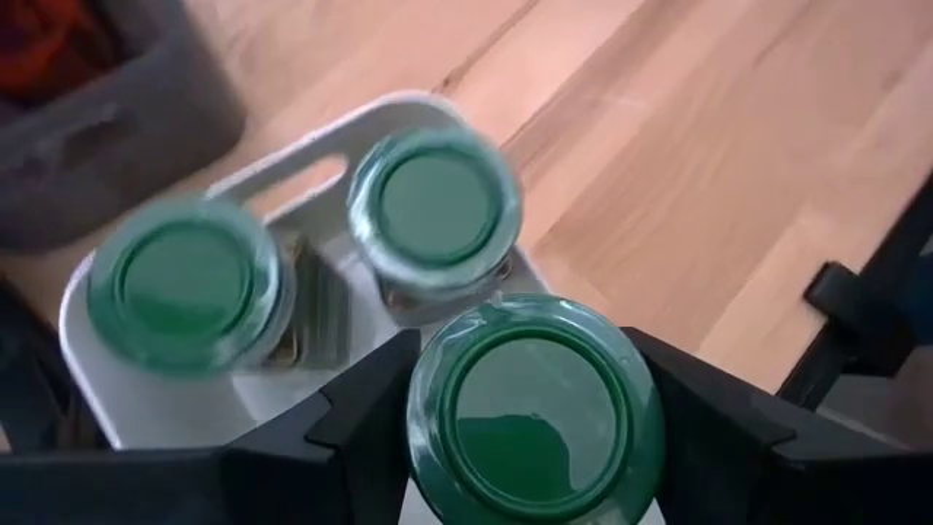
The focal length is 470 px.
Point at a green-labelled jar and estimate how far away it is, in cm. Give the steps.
Location: (193, 274)
Edges: (190, 199), (190, 375)
Size in the image = 375 - 199 = 176 px
Real size: about 4.3 cm
Distance = focal length * real size / size in the image = 470 * 4.3 / 176 = 11.5 cm
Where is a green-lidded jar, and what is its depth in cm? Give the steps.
Location: (535, 422)
Edges: (407, 410), (660, 408)
Size in the image = sqrt((660 - 407)^2 + (410 - 408)^2) = 253 px
Real size: about 4.2 cm
Distance = focal length * real size / size in the image = 470 * 4.2 / 253 = 7.8 cm
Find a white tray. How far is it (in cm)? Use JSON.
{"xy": [161, 413], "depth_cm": 15.5}
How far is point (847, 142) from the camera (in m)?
0.267
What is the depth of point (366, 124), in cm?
15.9
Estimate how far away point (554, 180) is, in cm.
24.5
